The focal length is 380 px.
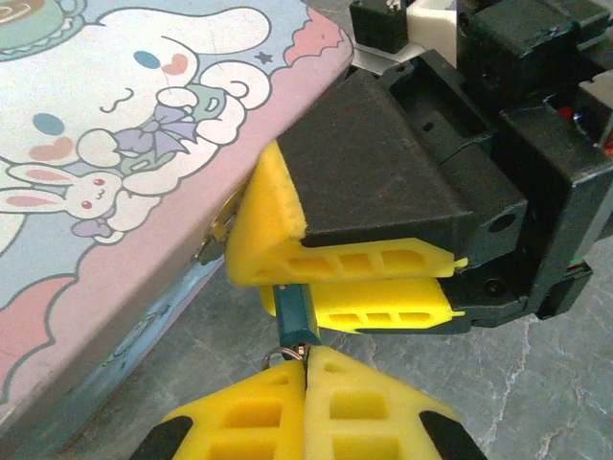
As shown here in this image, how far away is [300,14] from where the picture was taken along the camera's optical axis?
140 millimetres

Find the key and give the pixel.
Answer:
[303,355]

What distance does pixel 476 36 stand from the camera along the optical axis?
85 mm

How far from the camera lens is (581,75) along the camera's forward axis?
0.076 m

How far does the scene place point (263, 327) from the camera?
0.524 feet

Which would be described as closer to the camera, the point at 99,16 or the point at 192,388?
the point at 99,16

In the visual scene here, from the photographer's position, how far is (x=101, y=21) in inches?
4.44

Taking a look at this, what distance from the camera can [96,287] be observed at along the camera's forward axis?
0.262ft

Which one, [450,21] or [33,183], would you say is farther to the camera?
[450,21]

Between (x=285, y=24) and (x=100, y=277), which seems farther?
(x=285, y=24)

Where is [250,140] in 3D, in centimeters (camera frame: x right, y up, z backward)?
(-1.5, 2.6, -10.7)

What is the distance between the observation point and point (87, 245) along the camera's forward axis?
83 mm

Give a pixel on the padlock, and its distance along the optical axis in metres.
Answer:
(297, 314), 0.101 metres

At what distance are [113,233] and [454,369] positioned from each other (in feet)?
0.514

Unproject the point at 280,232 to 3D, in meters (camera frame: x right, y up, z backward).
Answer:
(-0.005, 0.000, -0.089)

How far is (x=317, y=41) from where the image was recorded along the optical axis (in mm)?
135

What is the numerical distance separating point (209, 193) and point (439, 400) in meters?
0.137

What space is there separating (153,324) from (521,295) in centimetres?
10.9

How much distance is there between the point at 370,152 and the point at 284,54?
6.0 cm
